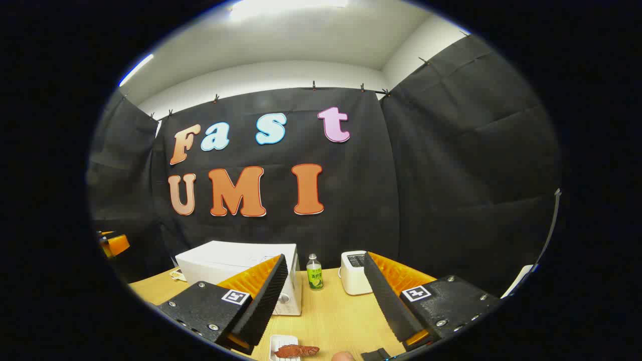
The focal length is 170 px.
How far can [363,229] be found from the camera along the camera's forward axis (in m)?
0.94

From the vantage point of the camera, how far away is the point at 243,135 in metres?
0.91

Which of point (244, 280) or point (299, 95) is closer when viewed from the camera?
point (244, 280)

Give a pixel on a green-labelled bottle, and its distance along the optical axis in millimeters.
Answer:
(314, 273), 550 millimeters

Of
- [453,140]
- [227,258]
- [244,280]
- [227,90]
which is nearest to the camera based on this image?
[244,280]

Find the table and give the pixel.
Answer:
(331,313)

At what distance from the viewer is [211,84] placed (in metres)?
0.91

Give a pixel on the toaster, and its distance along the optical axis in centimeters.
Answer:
[353, 272], 48.0 centimeters

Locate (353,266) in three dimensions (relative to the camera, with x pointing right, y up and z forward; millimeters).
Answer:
(114, -339, 505)

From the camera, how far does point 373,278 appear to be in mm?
113

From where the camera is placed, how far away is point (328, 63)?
1.23 meters

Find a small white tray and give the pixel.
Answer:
(278, 344)

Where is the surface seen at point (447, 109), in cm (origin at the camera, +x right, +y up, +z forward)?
(67.9, 46.0, 57.7)

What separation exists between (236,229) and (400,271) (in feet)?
3.22

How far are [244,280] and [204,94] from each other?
1.59m

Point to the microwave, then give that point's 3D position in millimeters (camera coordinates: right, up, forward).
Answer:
(235, 265), at (-254, -272, 367)

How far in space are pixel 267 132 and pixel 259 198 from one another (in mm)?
479

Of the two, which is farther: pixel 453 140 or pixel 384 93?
pixel 384 93

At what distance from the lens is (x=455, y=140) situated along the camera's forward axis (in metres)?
0.57

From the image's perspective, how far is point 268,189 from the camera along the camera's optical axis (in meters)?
0.90

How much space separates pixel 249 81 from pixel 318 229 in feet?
4.79

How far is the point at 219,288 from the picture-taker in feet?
0.22
